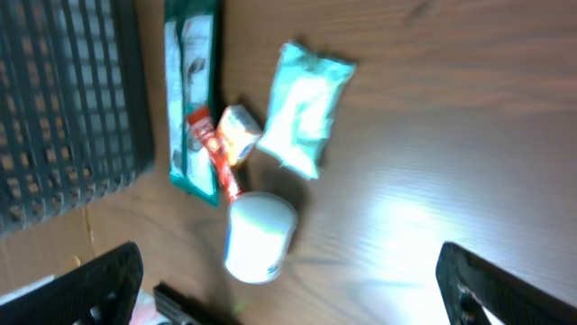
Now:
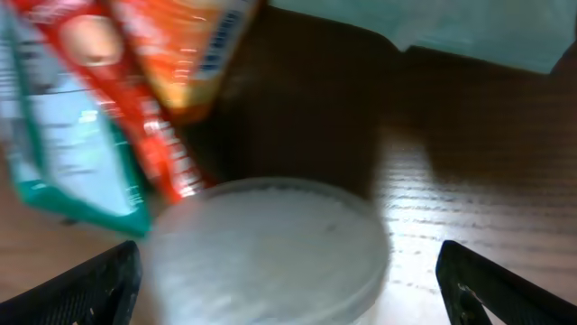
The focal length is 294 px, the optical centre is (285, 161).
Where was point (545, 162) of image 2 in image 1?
[328, 203]
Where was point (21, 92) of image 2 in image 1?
[183, 144]
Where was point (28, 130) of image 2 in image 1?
[182, 157]
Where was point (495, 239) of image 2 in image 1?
[319, 225]
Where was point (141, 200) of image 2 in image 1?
[215, 191]
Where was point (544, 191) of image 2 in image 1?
[329, 212]
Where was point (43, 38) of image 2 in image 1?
[199, 142]
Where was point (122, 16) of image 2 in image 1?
[220, 139]
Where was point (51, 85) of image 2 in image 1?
[196, 150]
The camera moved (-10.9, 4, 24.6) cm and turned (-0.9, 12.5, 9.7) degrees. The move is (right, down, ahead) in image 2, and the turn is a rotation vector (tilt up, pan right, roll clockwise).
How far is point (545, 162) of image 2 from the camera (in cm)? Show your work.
Same point in image 1: (328, 203)
Lens distortion: small
Without the rotation = (328, 203) rotated by (0.9, -12.5, -9.7) degrees = (270, 196)
Disparity in x = 270 − 545 = -275 px
Pixels from centre = 270 − 285 = -15 px
Depth = (focal length × move right − pixels from centre × move ahead) ÷ disparity = (294 × (-10.9) − (-15) × 24.6) ÷ (-275) = (-3204.6 − (-369)) ÷ (-275) = -2835.6 ÷ (-275) = 10.3 cm
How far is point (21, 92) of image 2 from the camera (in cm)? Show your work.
Same point in image 1: (183, 144)
Lens distortion: small
Without the rotation = (183, 144) rotated by (0.9, -12.5, -9.7) degrees = (102, 162)
Disparity in x = 102 − 21 = 81 px
Pixels from centre = 102 − 285 = -183 px
Depth = (focal length × move right − pixels from centre × move ahead) ÷ disparity = (294 × (-10.9) − (-183) × 24.6) ÷ 81 = (-3204.6 − (-4501.8)) ÷ 81 = 1297.2 ÷ 81 = 16.0 cm
